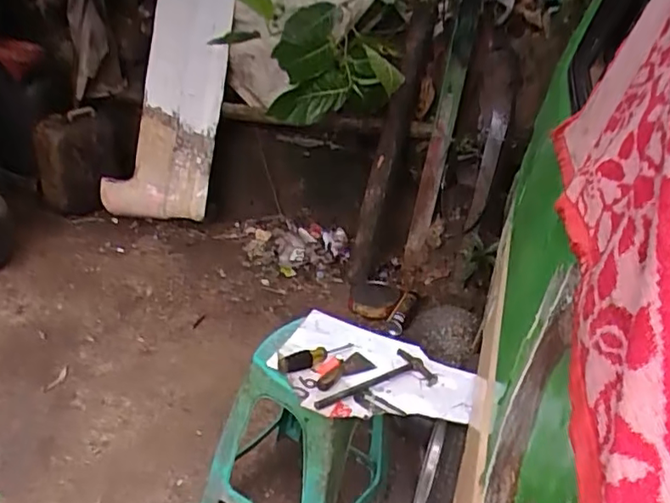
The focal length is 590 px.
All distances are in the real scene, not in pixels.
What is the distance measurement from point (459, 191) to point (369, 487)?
1164 mm

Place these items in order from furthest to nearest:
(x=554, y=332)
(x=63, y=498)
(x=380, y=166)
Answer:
(x=380, y=166)
(x=63, y=498)
(x=554, y=332)

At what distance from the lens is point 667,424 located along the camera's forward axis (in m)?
0.31

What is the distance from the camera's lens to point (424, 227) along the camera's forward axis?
2108 millimetres

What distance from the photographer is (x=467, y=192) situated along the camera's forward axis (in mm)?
2125

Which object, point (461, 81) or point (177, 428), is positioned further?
point (461, 81)

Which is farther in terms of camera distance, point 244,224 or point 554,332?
point 244,224

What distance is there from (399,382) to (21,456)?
0.96 m

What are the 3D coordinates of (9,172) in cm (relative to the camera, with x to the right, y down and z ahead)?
(-139.0, -33.6, 251.1)

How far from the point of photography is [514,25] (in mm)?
1854

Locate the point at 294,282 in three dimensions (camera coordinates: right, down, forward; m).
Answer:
(-0.155, 0.118, 2.236)

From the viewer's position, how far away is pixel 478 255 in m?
2.06

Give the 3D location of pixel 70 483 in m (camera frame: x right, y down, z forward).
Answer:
(-0.622, 0.546, 1.381)

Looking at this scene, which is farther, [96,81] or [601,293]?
[96,81]

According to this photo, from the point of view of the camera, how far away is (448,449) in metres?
1.09

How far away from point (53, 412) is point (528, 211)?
1.31 m

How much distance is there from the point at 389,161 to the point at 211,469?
1.25m

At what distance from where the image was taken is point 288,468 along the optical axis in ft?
4.77

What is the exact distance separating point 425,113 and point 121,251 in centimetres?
126.3

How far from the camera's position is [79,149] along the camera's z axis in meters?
2.46

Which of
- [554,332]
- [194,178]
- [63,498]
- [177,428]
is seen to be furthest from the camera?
[194,178]

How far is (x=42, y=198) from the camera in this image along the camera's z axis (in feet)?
8.19

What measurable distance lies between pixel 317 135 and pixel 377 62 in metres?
0.83
